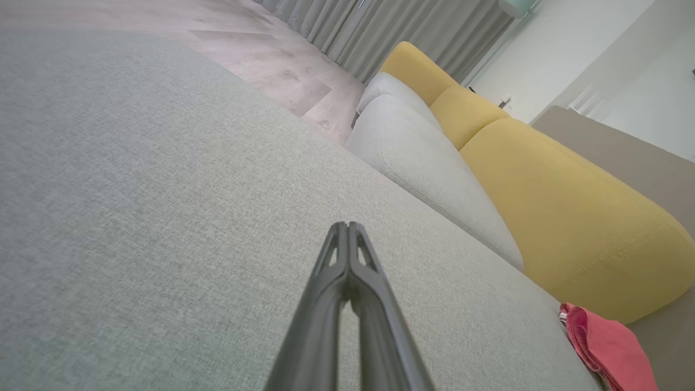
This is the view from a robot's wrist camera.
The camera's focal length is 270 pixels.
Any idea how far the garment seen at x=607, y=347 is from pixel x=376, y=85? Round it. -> 180 centimetres.
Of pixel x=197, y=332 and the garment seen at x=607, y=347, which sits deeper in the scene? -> The garment seen at x=607, y=347.
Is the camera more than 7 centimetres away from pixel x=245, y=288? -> Yes.
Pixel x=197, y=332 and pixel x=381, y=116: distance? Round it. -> 102 centimetres.
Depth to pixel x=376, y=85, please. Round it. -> 188 centimetres.
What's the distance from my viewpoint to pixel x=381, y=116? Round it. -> 106 centimetres.
